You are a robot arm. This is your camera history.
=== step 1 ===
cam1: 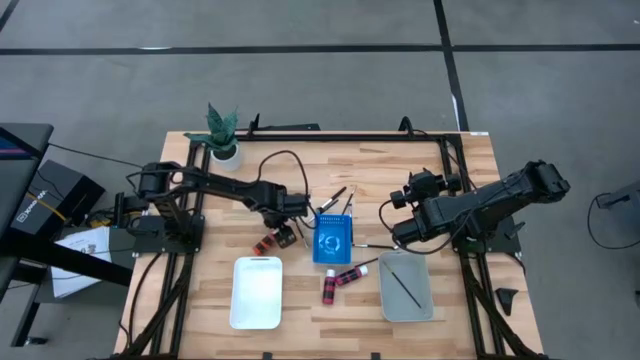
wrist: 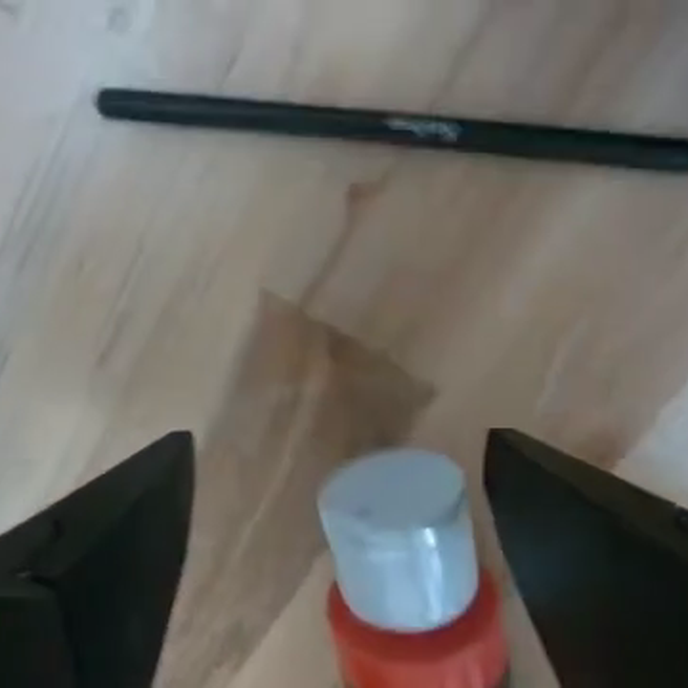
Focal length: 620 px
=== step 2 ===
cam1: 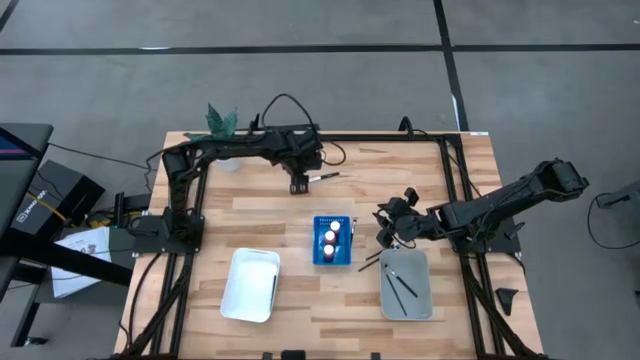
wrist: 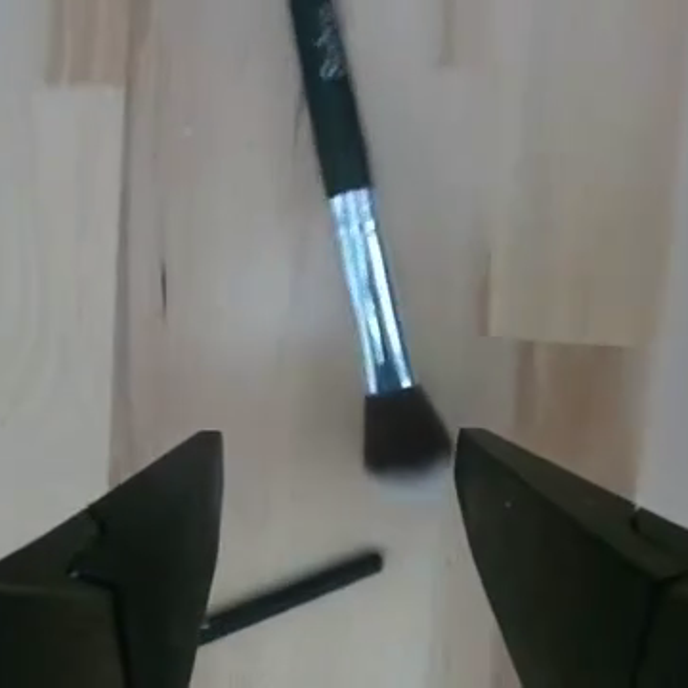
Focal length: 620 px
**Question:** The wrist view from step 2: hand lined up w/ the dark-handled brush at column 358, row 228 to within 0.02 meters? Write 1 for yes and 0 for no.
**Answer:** 0

